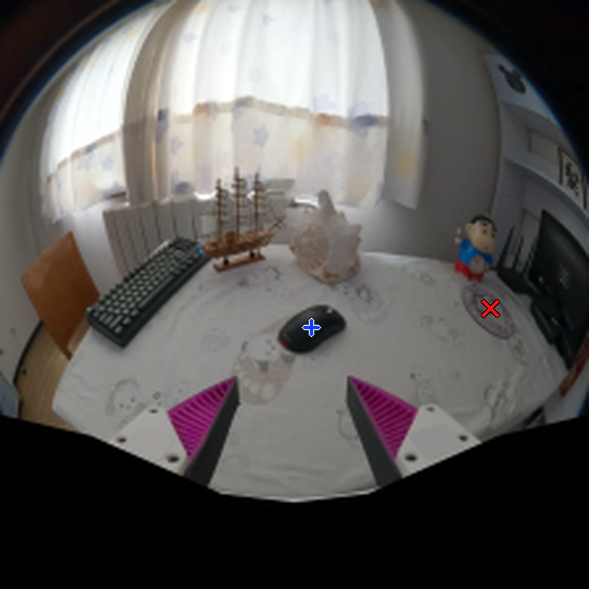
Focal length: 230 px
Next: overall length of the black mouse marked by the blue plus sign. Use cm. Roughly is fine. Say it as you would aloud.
Eleven centimetres

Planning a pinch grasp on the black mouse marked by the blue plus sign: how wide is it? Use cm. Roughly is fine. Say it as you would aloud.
Six centimetres

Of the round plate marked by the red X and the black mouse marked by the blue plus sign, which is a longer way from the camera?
The round plate

